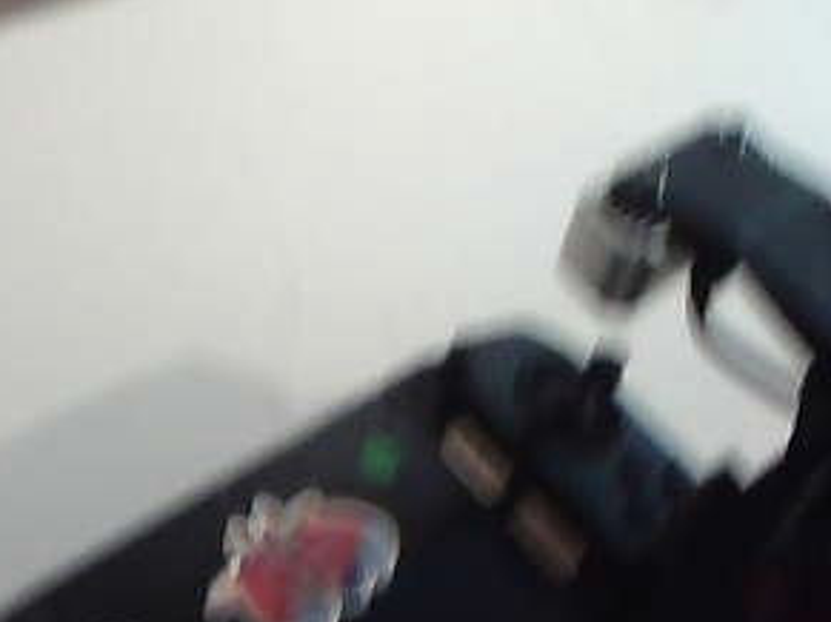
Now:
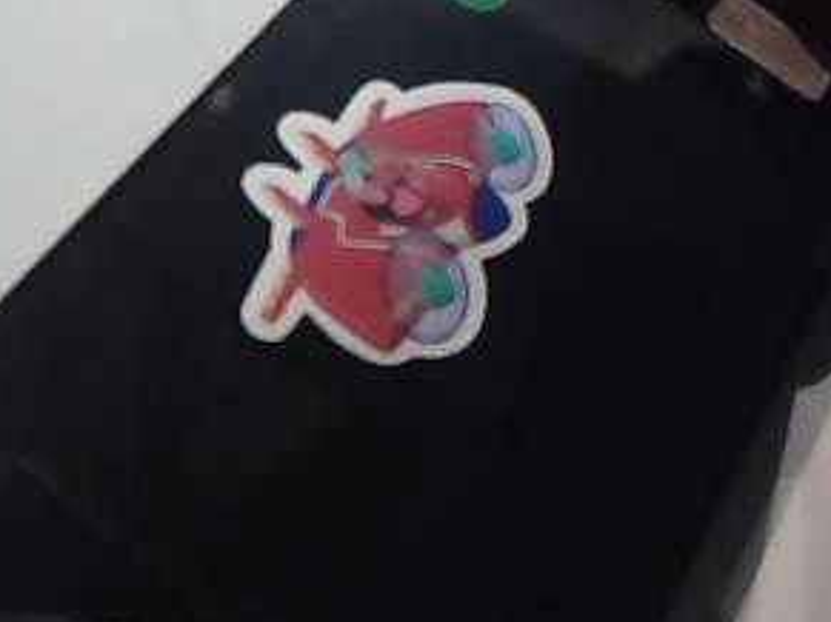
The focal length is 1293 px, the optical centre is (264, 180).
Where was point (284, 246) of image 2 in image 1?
[236, 568]
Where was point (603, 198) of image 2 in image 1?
[415, 598]
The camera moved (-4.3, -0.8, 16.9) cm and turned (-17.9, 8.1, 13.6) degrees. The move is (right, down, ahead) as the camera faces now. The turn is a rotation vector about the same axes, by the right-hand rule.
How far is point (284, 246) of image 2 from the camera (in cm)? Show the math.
In image 1: (236, 568)
Lens distortion: small
Corrected for the turn = (236, 568) rotated by (17.9, -8.1, -13.6) degrees = (99, 175)
Disparity in x = 99 - 284 = -185 px
Pixels from centre = 99 - 264 = -165 px
Depth = (focal length · move right - pixels from centre · move ahead) / disparity = (1293 · (-4.3) - (-165) · 16.9) / (-185) = (-5559.9 - (-2788.5)) / (-185) = -2771.4 / (-185) = 15.0 cm
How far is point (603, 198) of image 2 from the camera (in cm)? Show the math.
In image 1: (415, 598)
Lens distortion: small
Corrected for the turn = (415, 598) rotated by (17.9, -8.1, -13.6) degrees = (271, 158)
Disparity in x = 271 - 603 = -332 px
Pixels from centre = 271 - 264 = 7 px
Depth = (focal length · move right - pixels from centre · move ahead) / disparity = (1293 · (-4.3) - 7 · 16.9) / (-332) = (-5559.9 - 118.3) / (-332) = -5678.2 / (-332) = 17.1 cm
